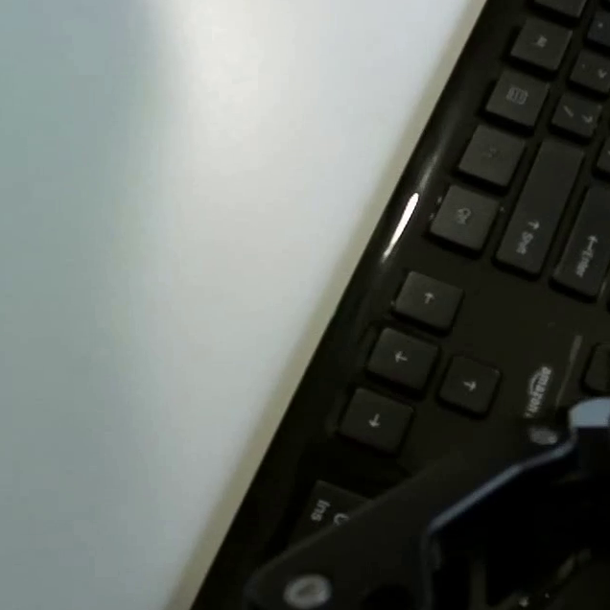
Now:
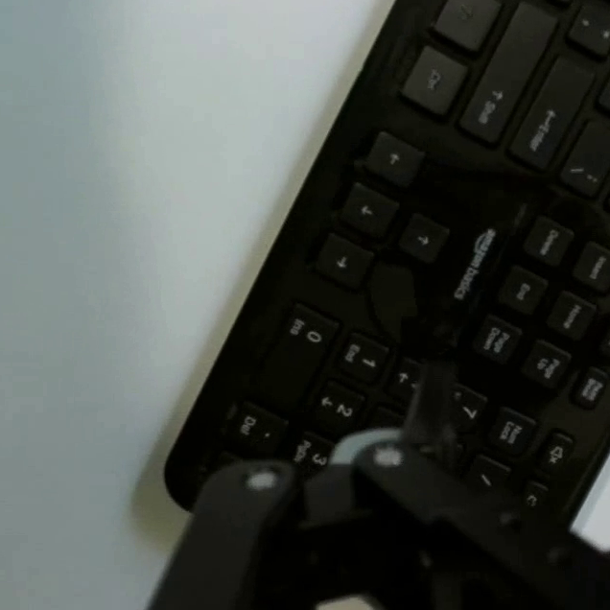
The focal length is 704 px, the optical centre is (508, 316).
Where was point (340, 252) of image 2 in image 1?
[372, 409]
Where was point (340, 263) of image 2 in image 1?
[373, 421]
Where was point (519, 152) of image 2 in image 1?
[565, 279]
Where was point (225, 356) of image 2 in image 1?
[224, 563]
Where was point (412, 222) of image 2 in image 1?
[454, 367]
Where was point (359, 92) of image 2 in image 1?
[382, 236]
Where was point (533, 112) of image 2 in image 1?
[574, 239]
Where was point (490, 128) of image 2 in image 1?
[531, 257]
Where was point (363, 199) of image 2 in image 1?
[396, 346]
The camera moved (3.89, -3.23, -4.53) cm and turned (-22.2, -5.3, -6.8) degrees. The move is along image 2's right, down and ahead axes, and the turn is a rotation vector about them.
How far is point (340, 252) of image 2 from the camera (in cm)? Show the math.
In image 1: (372, 409)
Lens distortion: small
Corrected for the turn = (372, 409) rotated by (22.2, 5.3, 6.8) degrees = (443, 119)
Disparity in y = 119 - 252 = -133 px
Pixels from centre = 119 - 316 = -197 px
Depth = (focal length * move down - pixels from centre * move ahead) / disparity = (704 * (-3.23) - (-197) * (-4.53)) / (-133) = (-2273.92 - 892.41) / (-133) = -3166.33 / (-133) = 23.8 cm
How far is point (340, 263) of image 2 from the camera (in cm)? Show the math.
In image 1: (373, 421)
Lens distortion: small
Corrected for the turn = (373, 421) rotated by (22.2, 5.3, 6.8) degrees = (443, 132)
Disparity in y = 132 - 263 = -131 px
Pixels from centre = 132 - 316 = -184 px
Depth = (focal length * move down - pixels from centre * move ahead) / disparity = (704 * (-3.23) - (-184) * (-4.53)) / (-131) = (-2273.92 - 833.52) / (-131) = -3107.44 / (-131) = 23.7 cm
